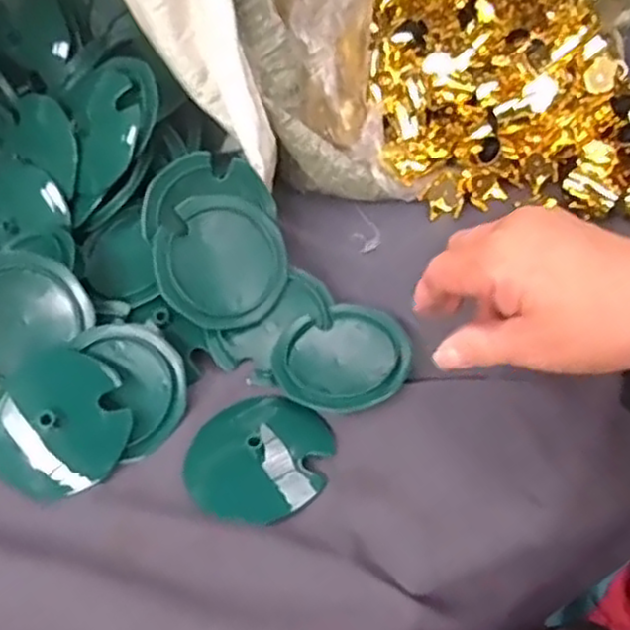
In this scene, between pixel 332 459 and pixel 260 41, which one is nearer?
pixel 332 459

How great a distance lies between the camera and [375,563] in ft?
1.062

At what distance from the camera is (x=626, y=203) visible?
45.9 cm

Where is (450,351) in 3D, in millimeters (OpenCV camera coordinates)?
(65, 17, 337)

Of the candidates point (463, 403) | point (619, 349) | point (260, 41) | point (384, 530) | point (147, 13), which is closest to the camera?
point (619, 349)

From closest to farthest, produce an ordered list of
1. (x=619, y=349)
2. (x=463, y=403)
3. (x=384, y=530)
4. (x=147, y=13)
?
(x=619, y=349) → (x=384, y=530) → (x=463, y=403) → (x=147, y=13)

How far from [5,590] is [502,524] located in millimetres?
235

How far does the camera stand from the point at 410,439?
0.367 m

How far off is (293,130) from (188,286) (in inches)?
5.46

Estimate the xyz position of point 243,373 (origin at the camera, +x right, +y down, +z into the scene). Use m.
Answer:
(-0.040, 0.034, 0.409)

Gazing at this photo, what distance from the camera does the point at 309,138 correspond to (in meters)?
0.481

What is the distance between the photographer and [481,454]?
13.92 inches

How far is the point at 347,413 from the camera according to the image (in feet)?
1.247

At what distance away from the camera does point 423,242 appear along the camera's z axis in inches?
18.92

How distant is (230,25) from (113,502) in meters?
0.284

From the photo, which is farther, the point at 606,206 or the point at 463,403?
the point at 606,206

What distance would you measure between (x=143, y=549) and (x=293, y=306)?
161mm

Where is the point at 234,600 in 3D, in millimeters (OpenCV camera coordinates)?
(-36, 127, 313)

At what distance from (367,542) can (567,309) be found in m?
0.142

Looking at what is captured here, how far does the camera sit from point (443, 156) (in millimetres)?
503

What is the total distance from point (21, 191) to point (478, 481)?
14.43 inches

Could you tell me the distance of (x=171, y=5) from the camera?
0.437 meters
